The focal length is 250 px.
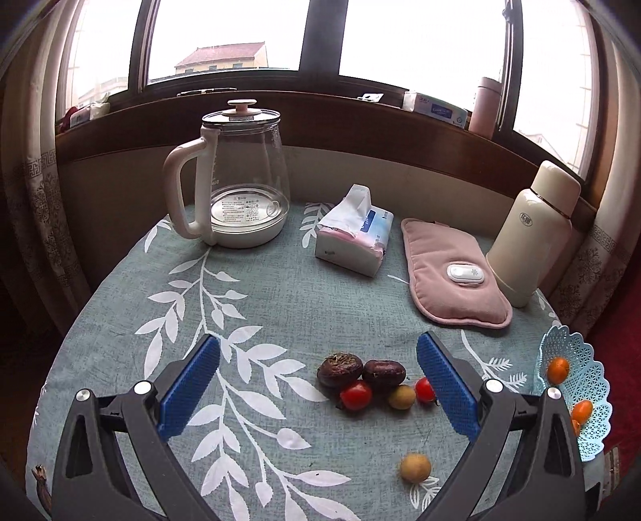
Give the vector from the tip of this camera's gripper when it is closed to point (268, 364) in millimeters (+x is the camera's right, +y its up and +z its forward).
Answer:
(-47, -60, 89)

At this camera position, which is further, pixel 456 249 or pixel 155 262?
pixel 456 249

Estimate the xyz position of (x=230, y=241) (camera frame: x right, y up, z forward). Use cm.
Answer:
(-12.6, 3.4, 34.0)

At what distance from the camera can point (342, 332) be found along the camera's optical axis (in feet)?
0.844

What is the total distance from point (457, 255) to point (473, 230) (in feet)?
0.922

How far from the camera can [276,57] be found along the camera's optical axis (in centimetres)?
45.3

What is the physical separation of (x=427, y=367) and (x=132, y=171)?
689 mm

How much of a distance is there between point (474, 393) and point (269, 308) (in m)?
0.229

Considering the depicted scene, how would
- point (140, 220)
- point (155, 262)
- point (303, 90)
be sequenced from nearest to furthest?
point (155, 262), point (303, 90), point (140, 220)

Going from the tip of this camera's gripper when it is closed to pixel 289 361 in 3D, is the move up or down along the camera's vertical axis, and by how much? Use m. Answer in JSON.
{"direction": "down", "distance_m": 0.058}

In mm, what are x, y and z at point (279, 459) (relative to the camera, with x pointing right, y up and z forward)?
(-31, -156, 151)

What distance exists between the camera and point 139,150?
43.3 centimetres

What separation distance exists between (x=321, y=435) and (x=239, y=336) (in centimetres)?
12.6

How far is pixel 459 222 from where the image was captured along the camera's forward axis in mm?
529

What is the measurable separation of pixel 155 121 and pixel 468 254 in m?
0.686

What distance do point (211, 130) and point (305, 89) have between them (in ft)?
1.192

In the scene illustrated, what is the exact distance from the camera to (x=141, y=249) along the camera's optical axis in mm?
294

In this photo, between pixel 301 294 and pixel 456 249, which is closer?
pixel 301 294

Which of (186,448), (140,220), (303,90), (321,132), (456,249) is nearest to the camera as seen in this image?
(186,448)

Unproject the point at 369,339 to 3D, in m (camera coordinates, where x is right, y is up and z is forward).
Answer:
(0.055, -0.080, 0.254)

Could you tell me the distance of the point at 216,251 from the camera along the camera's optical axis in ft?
1.115

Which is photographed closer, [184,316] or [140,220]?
[184,316]

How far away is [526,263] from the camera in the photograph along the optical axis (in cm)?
29.2

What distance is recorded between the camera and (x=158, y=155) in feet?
1.460

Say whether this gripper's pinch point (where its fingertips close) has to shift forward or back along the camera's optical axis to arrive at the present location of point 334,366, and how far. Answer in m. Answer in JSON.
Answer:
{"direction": "forward", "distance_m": 0.068}

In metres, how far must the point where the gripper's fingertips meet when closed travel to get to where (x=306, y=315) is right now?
0.137

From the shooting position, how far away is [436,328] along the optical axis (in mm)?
272
